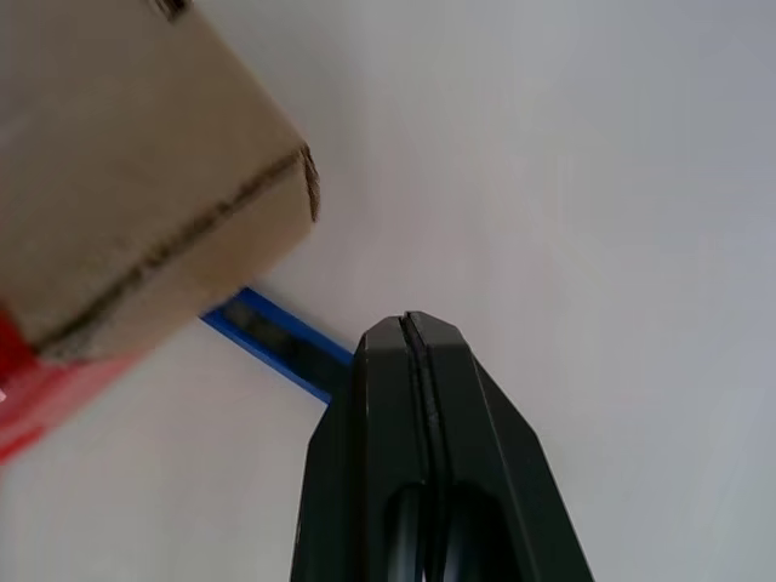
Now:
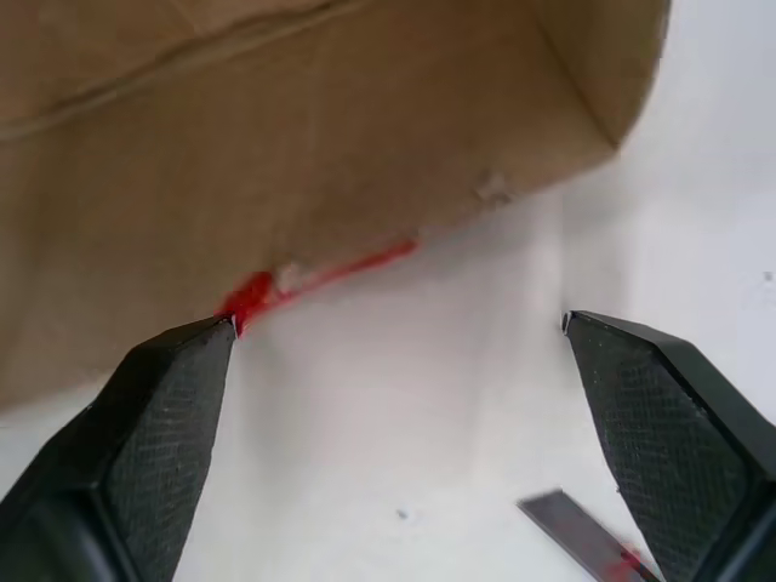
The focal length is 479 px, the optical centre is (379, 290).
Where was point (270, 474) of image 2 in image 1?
out of view
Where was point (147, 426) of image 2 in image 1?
on the gripper
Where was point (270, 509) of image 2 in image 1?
out of view
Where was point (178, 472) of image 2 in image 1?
on the gripper
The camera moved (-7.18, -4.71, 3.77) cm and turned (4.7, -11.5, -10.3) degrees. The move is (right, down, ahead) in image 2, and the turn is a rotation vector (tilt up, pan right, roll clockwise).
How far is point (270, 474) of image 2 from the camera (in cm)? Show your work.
In image 1: out of view, so can't triangulate
Depth ≈ 10.7 cm
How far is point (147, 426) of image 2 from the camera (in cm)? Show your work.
In image 1: it moves with the camera, so can't triangulate
Depth ≈ 6.2 cm
